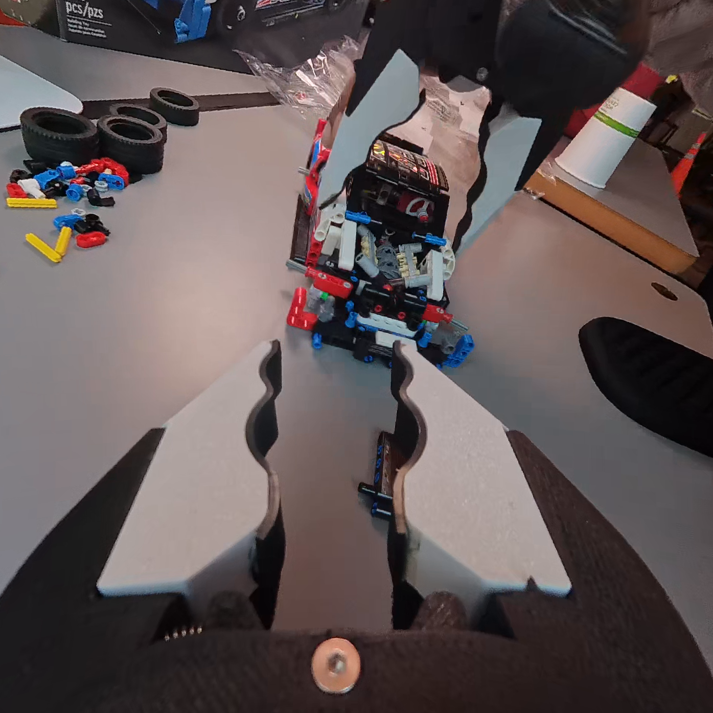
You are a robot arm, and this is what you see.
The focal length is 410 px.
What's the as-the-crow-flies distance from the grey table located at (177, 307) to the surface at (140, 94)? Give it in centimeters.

about 29.8 cm

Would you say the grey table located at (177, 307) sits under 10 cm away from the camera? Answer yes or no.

no

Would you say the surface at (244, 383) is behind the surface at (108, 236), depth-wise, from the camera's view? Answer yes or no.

no

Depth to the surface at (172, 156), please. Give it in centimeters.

about 34.4 cm

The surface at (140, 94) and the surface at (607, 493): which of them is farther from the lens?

the surface at (140, 94)

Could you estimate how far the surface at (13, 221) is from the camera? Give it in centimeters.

about 22.8 cm

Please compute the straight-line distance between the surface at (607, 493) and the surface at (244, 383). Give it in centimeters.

about 24.4 cm

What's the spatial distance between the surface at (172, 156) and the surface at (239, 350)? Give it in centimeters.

about 21.8 cm

